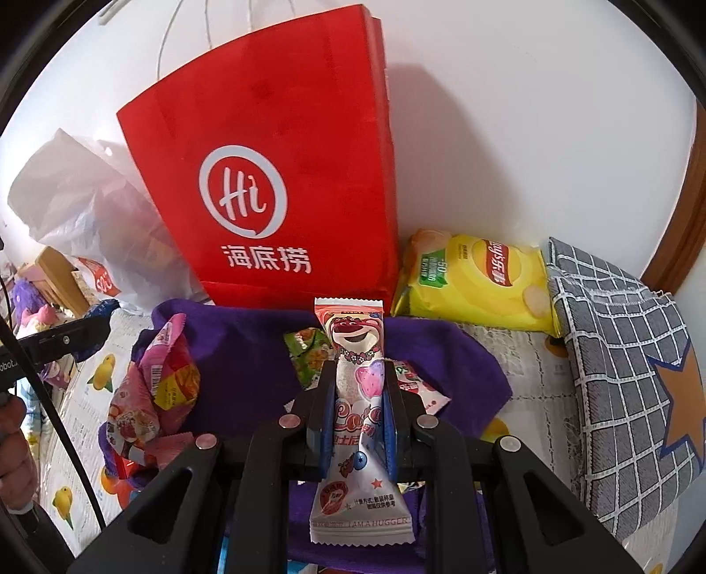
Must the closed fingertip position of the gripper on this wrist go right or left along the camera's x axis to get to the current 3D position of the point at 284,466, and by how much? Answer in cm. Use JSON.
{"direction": "left", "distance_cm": 2.1}

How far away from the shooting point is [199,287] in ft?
1.050

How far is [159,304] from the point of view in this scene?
0.891 ft

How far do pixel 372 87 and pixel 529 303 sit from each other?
24.0 centimetres

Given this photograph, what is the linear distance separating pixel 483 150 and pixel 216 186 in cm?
25.4

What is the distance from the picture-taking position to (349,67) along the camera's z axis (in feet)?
0.336

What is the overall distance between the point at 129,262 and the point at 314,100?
28.1cm

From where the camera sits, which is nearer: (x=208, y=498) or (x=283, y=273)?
(x=208, y=498)

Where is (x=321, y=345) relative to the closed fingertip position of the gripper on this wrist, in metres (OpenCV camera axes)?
(-0.031, -0.001, 0.086)

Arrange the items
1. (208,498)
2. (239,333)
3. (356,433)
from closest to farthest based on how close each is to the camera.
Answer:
(208,498)
(356,433)
(239,333)

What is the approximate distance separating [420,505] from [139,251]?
377mm

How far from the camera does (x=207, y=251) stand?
24.2 centimetres

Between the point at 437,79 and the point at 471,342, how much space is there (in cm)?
24.5

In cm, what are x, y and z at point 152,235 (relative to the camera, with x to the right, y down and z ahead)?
(-25.1, -7.9, 25.4)

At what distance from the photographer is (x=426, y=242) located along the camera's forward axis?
283 mm

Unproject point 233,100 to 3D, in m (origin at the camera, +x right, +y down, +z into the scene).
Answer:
(-0.080, -0.128, 0.125)

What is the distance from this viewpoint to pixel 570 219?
256 millimetres

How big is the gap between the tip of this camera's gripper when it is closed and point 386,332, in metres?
0.112

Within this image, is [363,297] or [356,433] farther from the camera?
[363,297]

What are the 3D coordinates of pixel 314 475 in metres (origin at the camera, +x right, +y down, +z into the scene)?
(-0.012, 0.048, 0.063)

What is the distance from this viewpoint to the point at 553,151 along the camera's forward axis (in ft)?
0.668

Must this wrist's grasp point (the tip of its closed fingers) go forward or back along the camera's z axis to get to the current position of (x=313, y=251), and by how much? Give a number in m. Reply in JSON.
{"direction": "forward", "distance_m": 0.083}

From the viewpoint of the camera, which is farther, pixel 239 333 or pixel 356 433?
pixel 239 333

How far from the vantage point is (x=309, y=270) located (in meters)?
0.229

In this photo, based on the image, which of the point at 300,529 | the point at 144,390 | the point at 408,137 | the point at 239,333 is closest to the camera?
the point at 300,529

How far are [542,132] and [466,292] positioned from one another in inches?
7.71

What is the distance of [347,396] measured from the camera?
97 millimetres
